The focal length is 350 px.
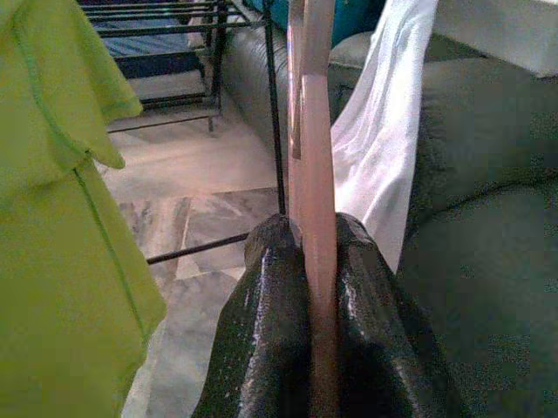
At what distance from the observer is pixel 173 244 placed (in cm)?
99.5

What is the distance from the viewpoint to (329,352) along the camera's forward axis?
0.209ft

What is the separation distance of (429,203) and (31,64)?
54.5 centimetres

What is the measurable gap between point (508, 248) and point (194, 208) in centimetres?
83.8

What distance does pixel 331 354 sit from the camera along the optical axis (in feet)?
0.209

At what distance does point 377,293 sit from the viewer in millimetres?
61

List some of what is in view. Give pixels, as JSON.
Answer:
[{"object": "pink hanger", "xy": [311, 200]}]

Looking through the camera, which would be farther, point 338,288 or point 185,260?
point 185,260

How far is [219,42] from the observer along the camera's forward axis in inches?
47.88

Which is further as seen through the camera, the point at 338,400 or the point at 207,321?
the point at 207,321

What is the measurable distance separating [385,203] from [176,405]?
657mm

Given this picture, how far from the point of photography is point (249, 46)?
1053mm

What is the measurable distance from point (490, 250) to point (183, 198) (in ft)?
2.830

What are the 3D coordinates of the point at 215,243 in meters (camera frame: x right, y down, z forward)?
(-0.176, 0.105, 0.974)

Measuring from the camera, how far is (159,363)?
782 millimetres

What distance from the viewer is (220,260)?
0.974 metres

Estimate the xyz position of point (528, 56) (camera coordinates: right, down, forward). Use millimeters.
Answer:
(442, -266, 619)

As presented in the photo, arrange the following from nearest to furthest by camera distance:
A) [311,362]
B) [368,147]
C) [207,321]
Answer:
[311,362]
[368,147]
[207,321]
